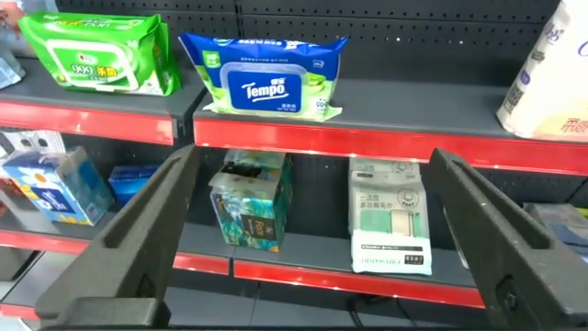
| nearer item, the spot at pixel (376,133) vs the spot at pixel (298,300) | the spot at pixel (376,133) |
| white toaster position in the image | not in view |
